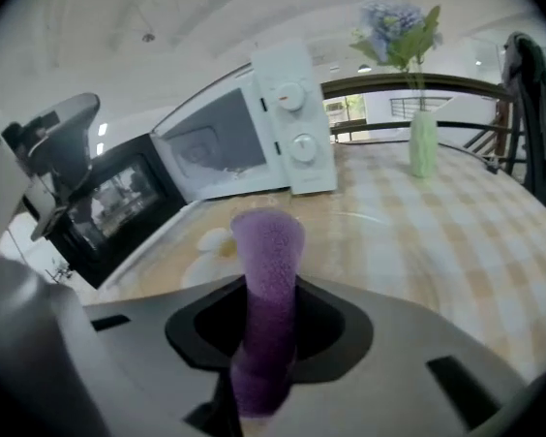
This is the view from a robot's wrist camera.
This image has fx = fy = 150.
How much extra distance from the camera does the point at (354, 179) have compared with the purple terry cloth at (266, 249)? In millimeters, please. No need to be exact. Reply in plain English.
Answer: Around 176 mm, I think.
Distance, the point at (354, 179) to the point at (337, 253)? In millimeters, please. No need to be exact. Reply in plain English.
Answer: That's roughly 190 mm.
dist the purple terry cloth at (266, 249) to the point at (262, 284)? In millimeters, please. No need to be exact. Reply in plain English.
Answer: It's about 23 mm.
